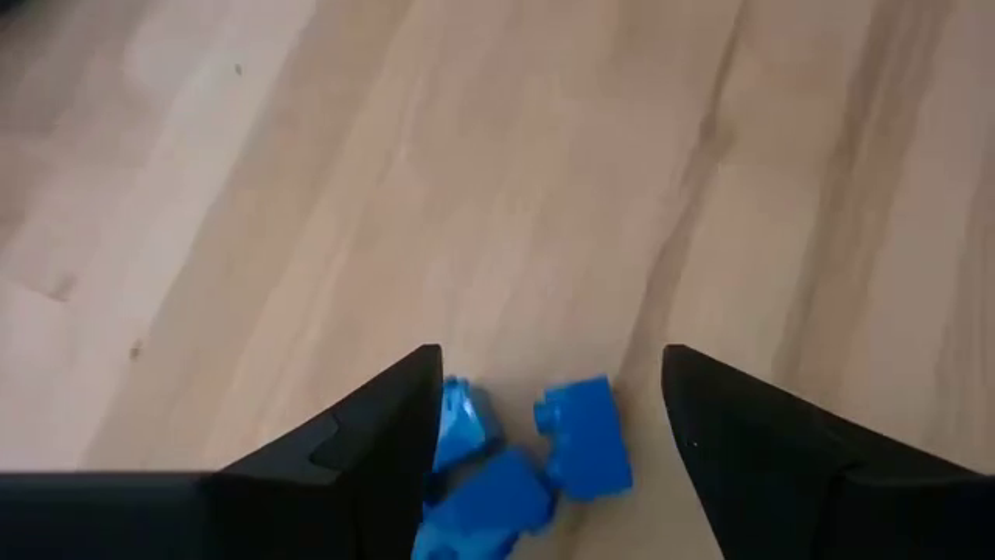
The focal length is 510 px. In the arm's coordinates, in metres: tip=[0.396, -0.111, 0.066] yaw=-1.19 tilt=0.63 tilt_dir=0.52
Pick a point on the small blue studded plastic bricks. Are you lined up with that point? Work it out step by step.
Small blue studded plastic bricks: pixel (583, 436)
Going straight down, the gripper lands at: (551, 388)
Gap right in the picture ≈ 0.009 m
Gap up in the picture ≈ -0.014 m
Picture right, in the arm's axes = (cos(yaw), sin(yaw)) = (cos(-1.19), sin(-1.19)) = (0.372, -0.928)
Picture up, in the arm's axes = (-sin(yaw), cos(yaw)) = (0.928, 0.372)
Move = gap right × picture right + gap up × picture up = 0.009 × (0.372, -0.928) + (-0.014) × (0.928, 0.372) = (-0.010, -0.014) m
New position = tip + move = (0.396, -0.111) + (-0.010, -0.014) = (0.386, -0.125) m
Distance to move = √((-0.010)² + (-0.014)²) = 0.017 m
Lined up (within 0.02 m)? 0.017 < 0.02, so yes
